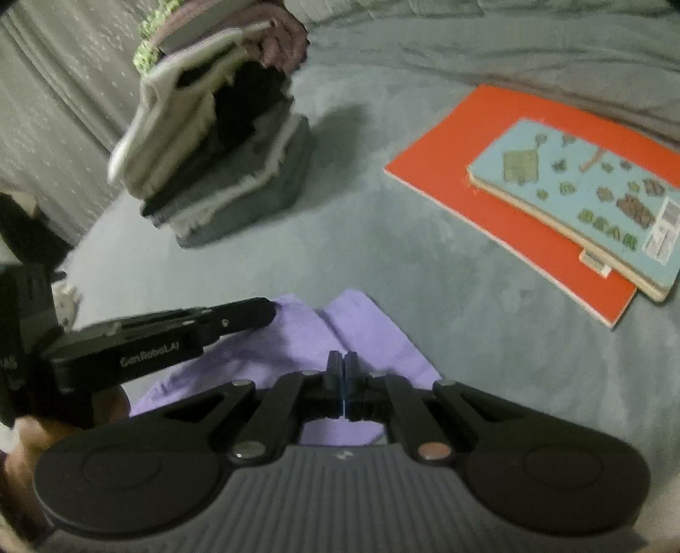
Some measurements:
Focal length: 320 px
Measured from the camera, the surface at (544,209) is 0.166 metres away.
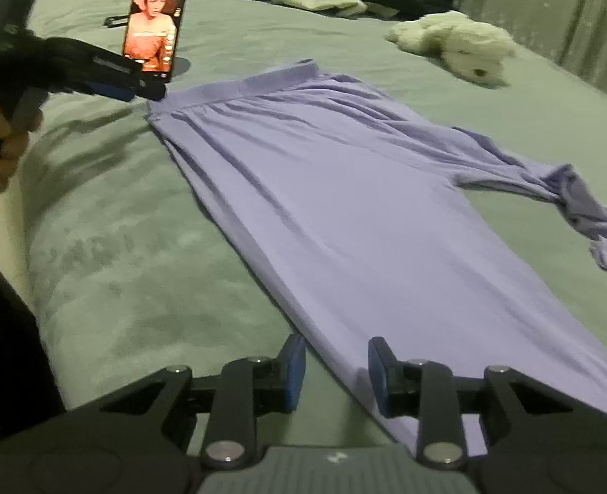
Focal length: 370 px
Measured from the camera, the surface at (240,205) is 0.244 metres away.
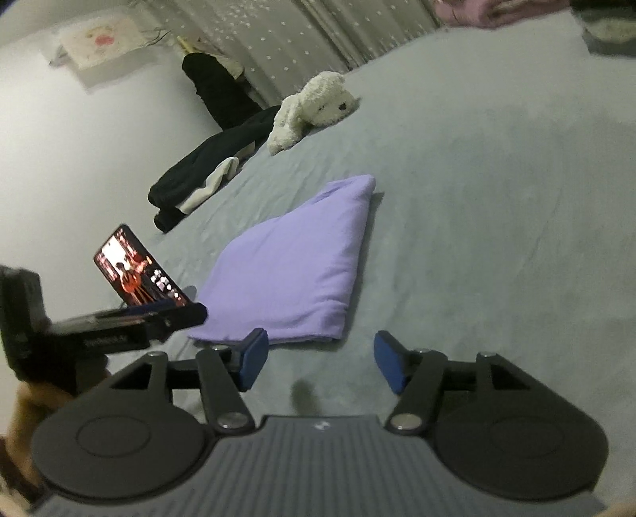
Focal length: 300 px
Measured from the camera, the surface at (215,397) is 0.066 metres away.
